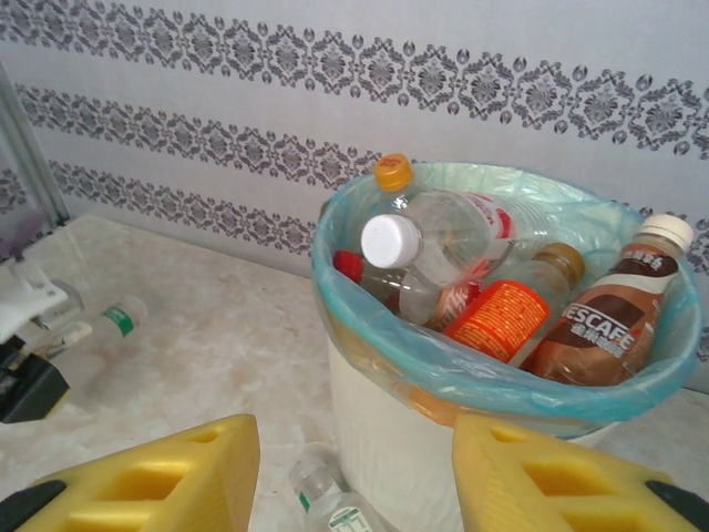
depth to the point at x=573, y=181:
50.3 centimetres
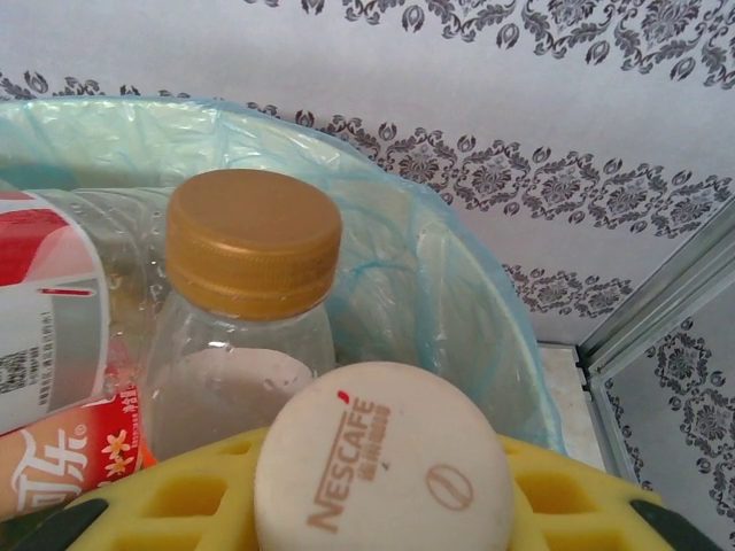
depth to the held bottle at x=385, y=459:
6.2 centimetres
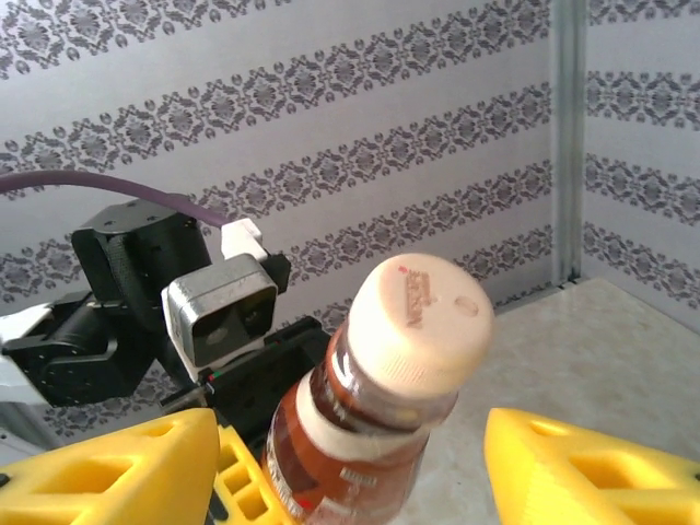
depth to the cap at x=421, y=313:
9.4 centimetres
